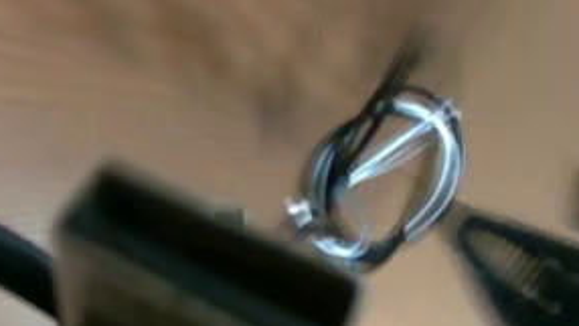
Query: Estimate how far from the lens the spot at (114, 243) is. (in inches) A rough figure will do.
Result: 2 inches
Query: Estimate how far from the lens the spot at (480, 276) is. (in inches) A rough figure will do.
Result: 17 inches
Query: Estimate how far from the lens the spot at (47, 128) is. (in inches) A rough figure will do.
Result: 7 inches
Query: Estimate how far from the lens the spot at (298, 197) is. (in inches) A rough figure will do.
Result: 19 inches
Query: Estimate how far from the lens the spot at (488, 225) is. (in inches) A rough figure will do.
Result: 17 inches
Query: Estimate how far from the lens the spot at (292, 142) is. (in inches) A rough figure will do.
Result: 16 inches
